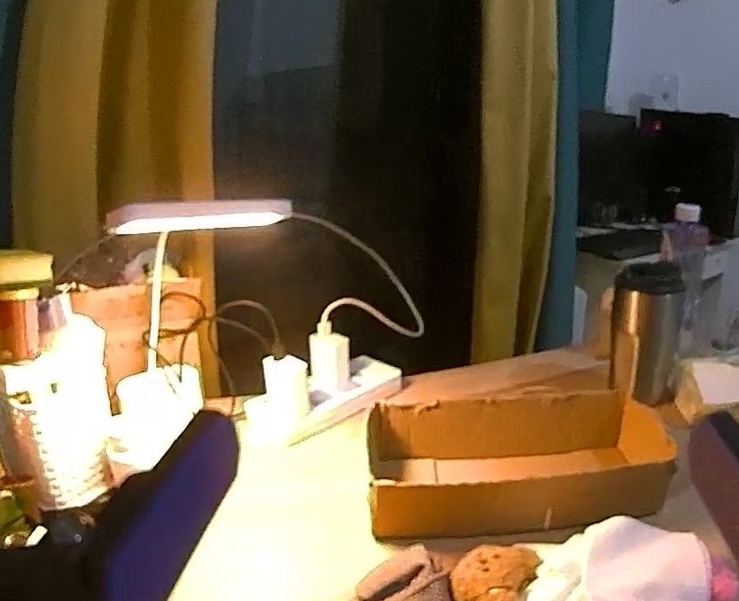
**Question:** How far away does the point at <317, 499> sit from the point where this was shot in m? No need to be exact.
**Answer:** 0.5 m

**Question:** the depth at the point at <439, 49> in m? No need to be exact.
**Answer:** 1.2 m

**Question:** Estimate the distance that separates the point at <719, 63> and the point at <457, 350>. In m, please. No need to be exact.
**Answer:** 1.7 m

